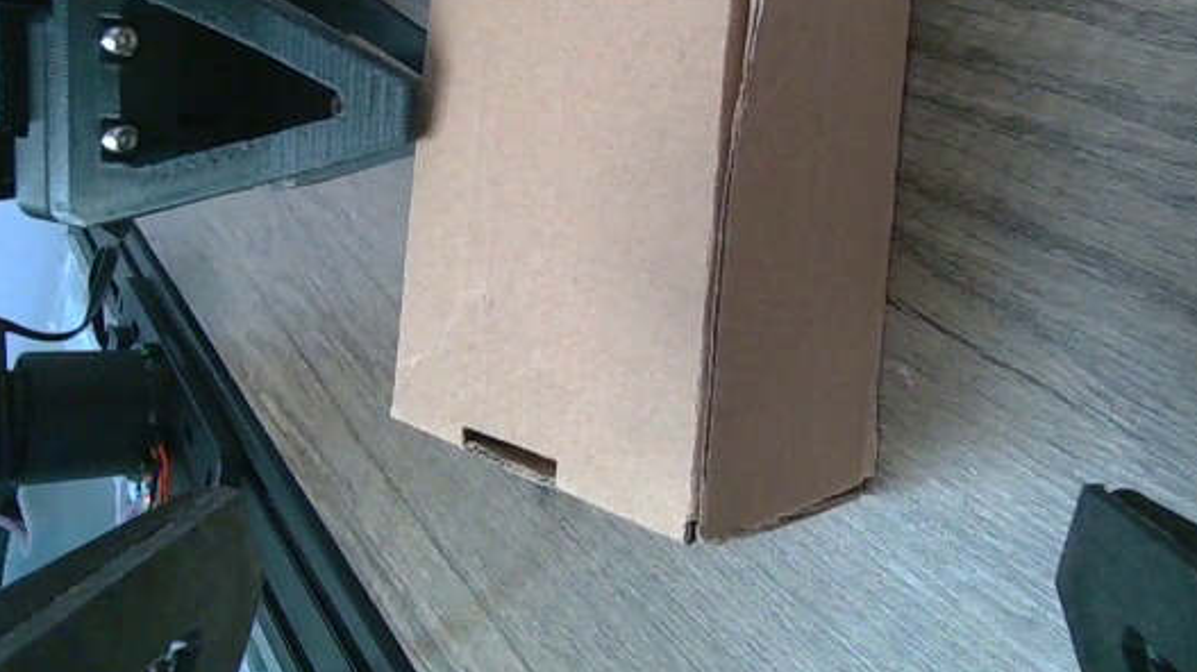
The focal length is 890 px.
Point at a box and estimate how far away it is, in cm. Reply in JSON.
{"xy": [653, 223], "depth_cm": 14.3}
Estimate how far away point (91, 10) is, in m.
0.184
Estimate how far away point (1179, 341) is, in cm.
13.2
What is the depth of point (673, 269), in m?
0.139
